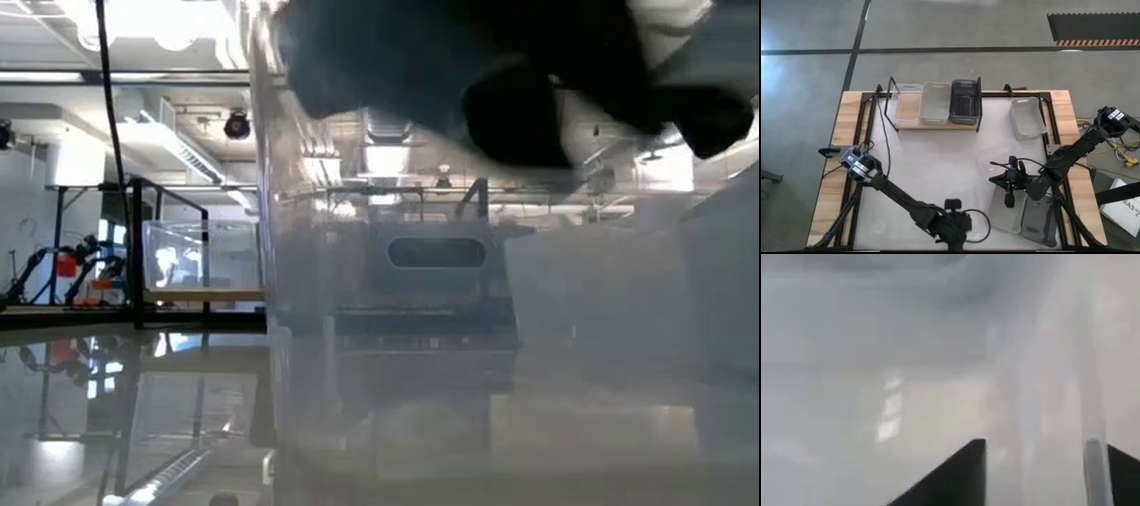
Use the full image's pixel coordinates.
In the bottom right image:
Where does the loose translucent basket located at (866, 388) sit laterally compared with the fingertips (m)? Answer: left 0.077 m
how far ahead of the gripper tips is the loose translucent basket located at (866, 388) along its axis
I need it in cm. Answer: 6.9 cm
